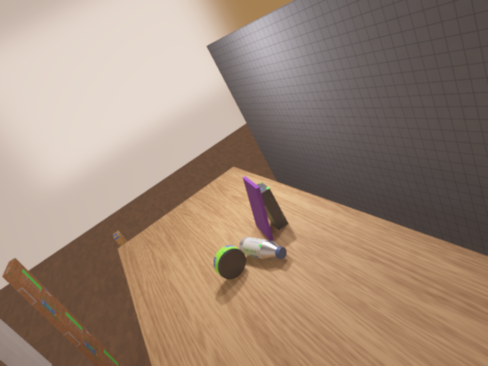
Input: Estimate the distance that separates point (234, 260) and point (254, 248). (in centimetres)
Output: 6.2
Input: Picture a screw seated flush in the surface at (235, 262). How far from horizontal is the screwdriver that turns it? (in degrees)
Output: 0
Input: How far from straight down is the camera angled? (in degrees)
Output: 67
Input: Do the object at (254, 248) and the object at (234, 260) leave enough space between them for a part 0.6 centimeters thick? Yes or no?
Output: Yes
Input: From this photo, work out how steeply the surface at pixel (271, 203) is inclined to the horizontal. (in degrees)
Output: 90
